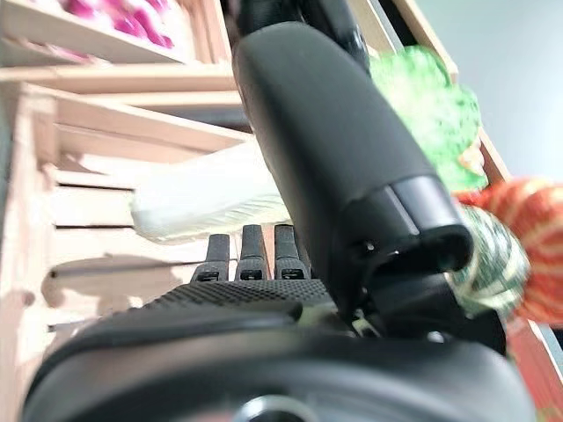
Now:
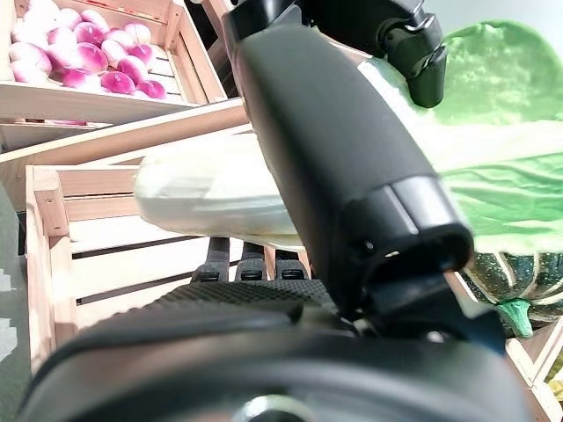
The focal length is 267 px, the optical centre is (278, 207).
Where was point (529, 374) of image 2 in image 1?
hidden
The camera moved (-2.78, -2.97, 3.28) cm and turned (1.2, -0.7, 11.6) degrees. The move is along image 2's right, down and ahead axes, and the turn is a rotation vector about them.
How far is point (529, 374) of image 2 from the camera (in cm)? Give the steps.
In image 1: hidden, so can't triangulate
Estimated depth ≈ 12.2 cm
